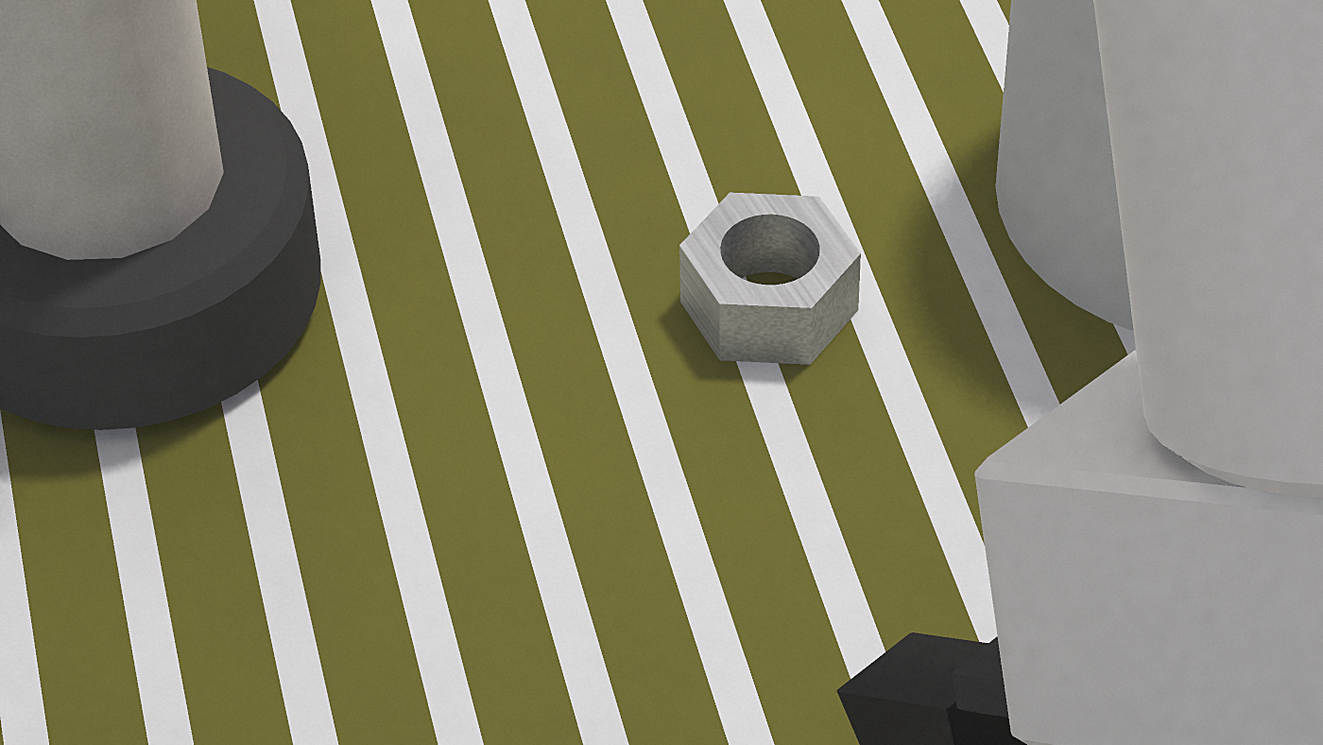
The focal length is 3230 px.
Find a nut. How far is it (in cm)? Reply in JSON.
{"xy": [769, 247], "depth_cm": 67.2}
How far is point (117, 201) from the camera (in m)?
0.623
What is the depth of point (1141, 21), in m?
0.348
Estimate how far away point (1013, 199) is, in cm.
67.4
